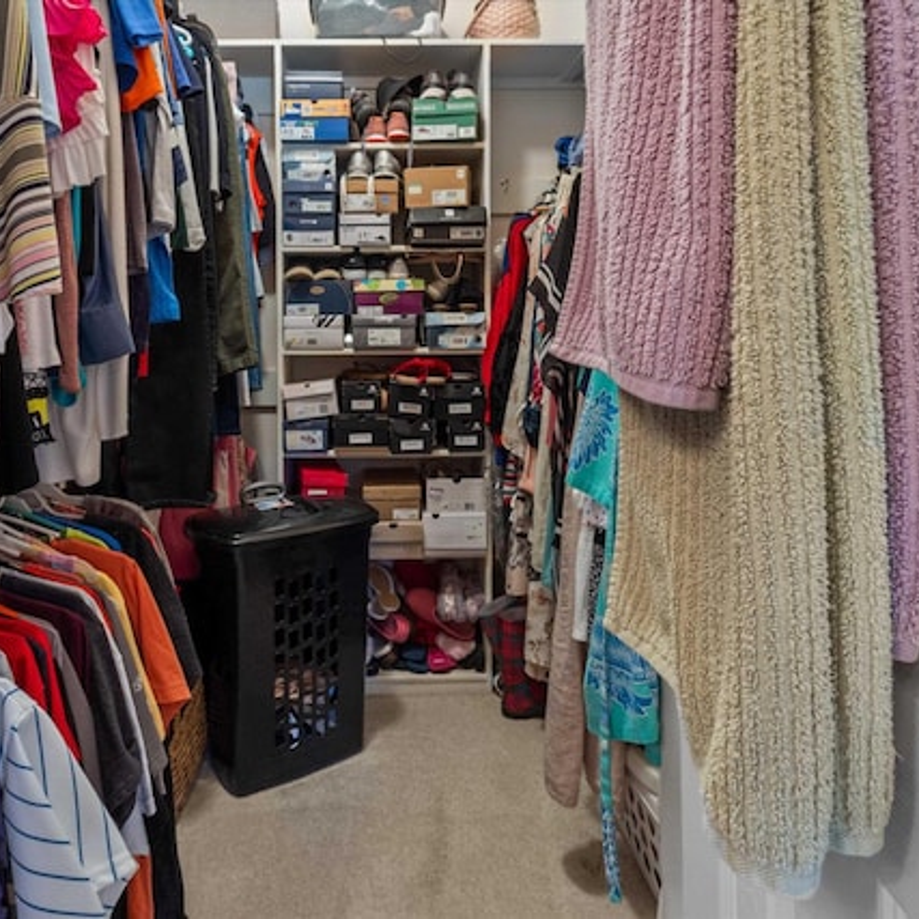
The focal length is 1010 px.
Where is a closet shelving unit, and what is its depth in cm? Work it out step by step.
Pixel: (498, 181)
Edge pixels: (388, 679), (459, 39)
Apparent size = sqrt((459 - 388)**2 + (679 - 39)**2) = 644 px
Physical size ~ 184.7 cm
Depth = focal length * physical size / apparent size = 1010 * 184.7 / 644 = 289.7 cm
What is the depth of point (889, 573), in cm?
71.4
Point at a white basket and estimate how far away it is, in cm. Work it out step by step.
Pixel: (640, 814)
Edge pixels: (631, 745), (655, 896)
Apparent size = sqrt((655 - 631)**2 + (896 - 745)**2) = 153 px
Physical size ~ 27.1 cm
Depth = focal length * physical size / apparent size = 1010 * 27.1 / 153 = 178.9 cm
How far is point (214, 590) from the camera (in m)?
2.184
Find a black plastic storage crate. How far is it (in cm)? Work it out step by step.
Pixel: (280, 635)
Edge pixels: (274, 784), (291, 498)
Apparent size = sqrt((291 - 274)**2 + (784 - 498)**2) = 287 px
Physical size ~ 62.7 cm
Depth = focal length * physical size / apparent size = 1010 * 62.7 / 287 = 220.7 cm
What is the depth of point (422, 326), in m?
2.706
